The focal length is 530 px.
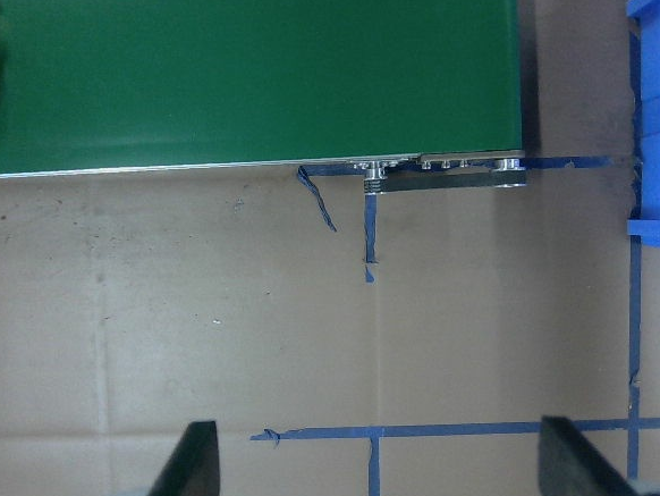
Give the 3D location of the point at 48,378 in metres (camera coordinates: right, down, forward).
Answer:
(-0.258, 0.119, 0.487)

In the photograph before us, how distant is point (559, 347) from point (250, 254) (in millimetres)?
294

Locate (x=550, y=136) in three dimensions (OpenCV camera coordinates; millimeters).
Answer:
(196, -99, 465)

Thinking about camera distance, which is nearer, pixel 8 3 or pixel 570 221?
pixel 8 3

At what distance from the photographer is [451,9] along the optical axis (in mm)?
393

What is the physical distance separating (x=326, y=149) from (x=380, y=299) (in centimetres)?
15.3

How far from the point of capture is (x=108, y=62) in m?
0.40

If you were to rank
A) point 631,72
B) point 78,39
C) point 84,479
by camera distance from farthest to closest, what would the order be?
1. point 84,479
2. point 631,72
3. point 78,39

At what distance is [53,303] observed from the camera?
482 millimetres

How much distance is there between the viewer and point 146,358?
19.07 inches

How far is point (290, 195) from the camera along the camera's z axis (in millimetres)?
472

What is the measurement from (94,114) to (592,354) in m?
0.47

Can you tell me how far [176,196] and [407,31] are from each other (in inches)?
9.52

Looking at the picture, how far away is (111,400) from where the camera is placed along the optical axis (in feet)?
1.60

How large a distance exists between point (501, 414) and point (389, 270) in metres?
0.17

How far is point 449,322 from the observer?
0.48 meters

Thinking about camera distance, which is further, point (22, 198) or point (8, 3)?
point (22, 198)

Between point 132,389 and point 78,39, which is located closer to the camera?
point 78,39

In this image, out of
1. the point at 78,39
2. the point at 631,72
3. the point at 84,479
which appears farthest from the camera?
the point at 84,479

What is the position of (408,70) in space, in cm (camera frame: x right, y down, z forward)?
(5.9, -13.4, 39.6)

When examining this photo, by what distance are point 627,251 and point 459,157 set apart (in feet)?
0.66

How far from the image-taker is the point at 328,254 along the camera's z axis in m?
0.47

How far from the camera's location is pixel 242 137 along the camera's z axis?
1.312 ft
